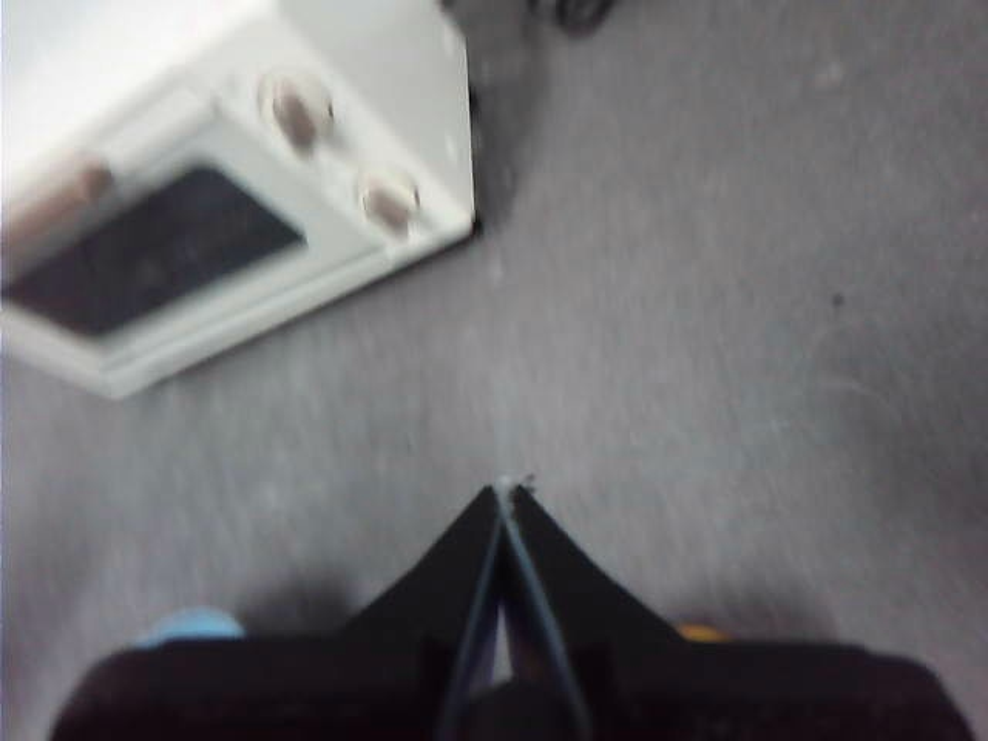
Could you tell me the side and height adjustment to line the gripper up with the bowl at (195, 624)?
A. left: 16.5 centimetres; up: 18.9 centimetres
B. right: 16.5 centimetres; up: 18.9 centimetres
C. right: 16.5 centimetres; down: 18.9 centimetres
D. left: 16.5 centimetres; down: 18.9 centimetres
D

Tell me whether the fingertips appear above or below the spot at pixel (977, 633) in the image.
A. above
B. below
A

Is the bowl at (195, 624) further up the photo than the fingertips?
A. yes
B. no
B

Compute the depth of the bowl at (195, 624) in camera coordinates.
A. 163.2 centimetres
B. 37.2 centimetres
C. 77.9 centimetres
B

